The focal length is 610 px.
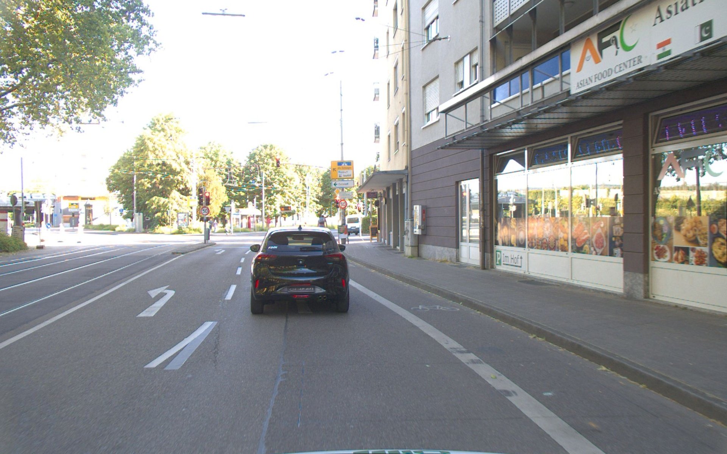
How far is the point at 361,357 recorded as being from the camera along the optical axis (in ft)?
23.1

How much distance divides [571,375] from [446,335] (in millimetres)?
2366

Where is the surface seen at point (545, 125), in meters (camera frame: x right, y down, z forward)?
(3.61, -1.91, 12.51)

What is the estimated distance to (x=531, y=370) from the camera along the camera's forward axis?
258 inches

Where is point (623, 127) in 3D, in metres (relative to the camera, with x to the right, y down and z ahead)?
(4.62, -1.66, 11.14)

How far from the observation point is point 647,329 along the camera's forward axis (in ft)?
25.6

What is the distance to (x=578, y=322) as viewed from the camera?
8615 mm

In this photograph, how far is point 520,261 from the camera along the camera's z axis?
15.1 metres

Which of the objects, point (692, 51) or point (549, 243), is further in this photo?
point (549, 243)

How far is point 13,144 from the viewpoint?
41.4m

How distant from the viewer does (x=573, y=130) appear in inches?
490

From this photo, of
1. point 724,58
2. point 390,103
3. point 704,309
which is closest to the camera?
point 724,58

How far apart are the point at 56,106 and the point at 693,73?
3858 centimetres

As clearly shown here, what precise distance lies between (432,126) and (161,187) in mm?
64649

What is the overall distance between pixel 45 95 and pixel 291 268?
29.8 meters

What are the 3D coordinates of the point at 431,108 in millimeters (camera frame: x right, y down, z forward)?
(2204, -3945, 21933)

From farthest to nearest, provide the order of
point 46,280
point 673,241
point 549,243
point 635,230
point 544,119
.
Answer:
point 46,280, point 549,243, point 544,119, point 635,230, point 673,241

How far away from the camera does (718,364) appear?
603 centimetres

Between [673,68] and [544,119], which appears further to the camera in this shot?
[544,119]

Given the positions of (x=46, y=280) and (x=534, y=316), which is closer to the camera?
(x=534, y=316)

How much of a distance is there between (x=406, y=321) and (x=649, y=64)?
4.94 m

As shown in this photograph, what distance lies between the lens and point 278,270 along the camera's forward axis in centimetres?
976

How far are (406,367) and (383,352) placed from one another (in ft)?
2.68
